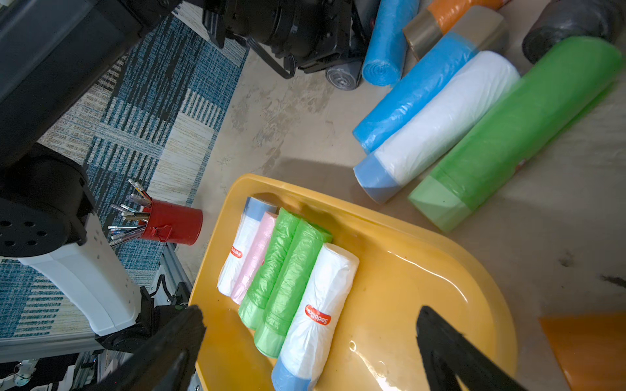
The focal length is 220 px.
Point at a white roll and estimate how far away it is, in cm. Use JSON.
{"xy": [305, 349], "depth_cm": 21.7}
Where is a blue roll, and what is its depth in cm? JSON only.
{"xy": [427, 79], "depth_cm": 21.3}
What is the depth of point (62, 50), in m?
0.164
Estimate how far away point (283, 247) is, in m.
0.285
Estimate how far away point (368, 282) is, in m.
0.237
